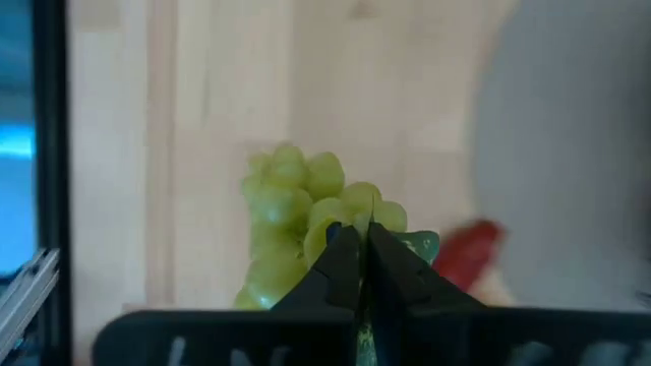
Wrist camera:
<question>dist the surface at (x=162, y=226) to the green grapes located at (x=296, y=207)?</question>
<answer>19.0 cm</answer>
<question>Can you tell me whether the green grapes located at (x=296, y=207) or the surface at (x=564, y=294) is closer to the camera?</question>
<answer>the green grapes located at (x=296, y=207)</answer>
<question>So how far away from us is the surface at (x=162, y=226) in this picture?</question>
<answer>27.2 cm</answer>
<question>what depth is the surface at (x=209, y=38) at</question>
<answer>25.8 cm</answer>
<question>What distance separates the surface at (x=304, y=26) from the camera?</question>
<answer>25.2 cm</answer>
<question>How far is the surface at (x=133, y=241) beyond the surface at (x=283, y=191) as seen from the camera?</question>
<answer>14.2 cm</answer>
